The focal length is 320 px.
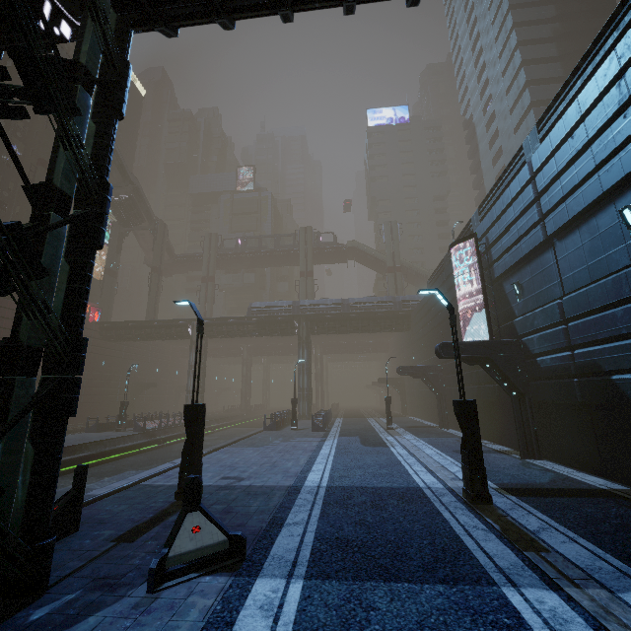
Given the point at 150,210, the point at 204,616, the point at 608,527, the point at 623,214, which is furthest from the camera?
the point at 150,210

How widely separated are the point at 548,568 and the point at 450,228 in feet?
228

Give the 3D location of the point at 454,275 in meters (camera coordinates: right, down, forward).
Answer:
(9.73, -2.80, 22.16)

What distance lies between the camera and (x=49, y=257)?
573cm

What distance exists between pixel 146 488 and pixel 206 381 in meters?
65.2

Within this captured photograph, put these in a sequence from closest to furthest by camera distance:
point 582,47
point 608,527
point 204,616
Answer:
point 204,616 < point 608,527 < point 582,47

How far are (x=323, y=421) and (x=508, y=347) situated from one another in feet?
47.7

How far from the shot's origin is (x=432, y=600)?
4.21 metres

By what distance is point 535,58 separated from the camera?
122ft

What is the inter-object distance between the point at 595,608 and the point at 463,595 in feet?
5.04

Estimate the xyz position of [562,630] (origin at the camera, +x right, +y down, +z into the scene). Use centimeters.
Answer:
(285, 364, 365)

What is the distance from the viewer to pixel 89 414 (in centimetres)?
3869

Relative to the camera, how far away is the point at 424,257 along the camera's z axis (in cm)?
6500

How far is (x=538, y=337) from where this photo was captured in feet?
41.7

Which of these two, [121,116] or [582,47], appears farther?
[582,47]

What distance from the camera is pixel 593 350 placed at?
9.94 meters

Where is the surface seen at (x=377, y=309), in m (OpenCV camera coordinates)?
(7.26, -0.75, 37.16)

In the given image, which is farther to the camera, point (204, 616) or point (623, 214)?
point (623, 214)

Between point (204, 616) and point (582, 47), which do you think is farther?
point (582, 47)

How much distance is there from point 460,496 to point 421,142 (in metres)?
79.8

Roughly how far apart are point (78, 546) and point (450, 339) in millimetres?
23635

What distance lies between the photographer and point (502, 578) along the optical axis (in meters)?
4.69

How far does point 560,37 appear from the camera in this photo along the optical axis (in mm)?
38062
